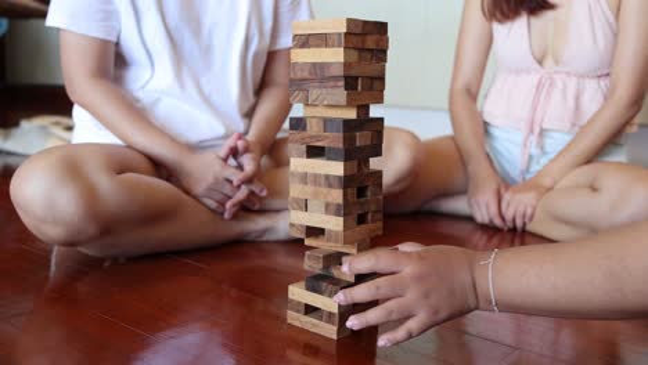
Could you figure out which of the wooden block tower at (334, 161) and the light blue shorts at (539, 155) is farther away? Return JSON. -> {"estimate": "light blue shorts"}
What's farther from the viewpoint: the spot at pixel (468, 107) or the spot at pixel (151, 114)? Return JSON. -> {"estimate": "spot at pixel (468, 107)"}
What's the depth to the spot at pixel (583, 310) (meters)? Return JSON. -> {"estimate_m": 1.02}
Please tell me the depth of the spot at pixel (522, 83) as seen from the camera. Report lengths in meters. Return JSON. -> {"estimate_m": 1.74}
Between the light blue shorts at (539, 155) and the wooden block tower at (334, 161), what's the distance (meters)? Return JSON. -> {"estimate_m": 0.69}
